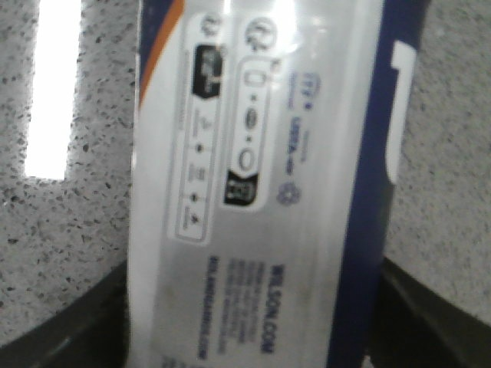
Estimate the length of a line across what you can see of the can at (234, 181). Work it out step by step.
Actual span: about 4.8 cm
Endpoints: (132, 176), (393, 189)
Span in the image = sqrt((393 - 132)^2 + (189 - 176)^2) = 261 px
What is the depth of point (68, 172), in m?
0.154
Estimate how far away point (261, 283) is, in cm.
6.3
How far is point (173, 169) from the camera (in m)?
0.063
